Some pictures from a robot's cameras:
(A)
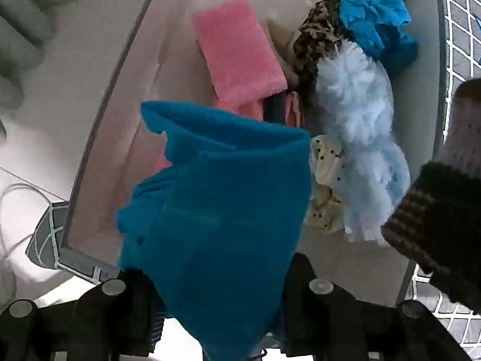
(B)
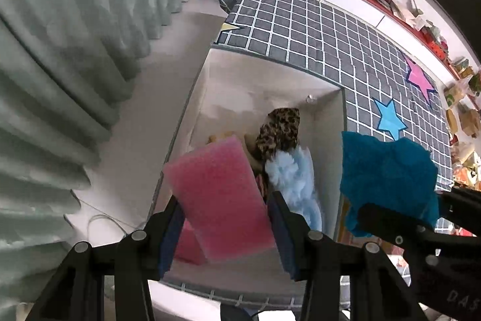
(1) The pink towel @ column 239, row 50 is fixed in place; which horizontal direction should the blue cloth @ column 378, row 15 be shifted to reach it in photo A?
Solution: left
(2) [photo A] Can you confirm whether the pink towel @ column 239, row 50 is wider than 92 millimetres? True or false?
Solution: false
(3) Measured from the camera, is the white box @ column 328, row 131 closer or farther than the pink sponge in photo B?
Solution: farther
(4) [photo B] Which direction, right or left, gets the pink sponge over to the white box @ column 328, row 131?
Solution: right
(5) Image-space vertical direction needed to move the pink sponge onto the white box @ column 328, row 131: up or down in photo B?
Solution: up
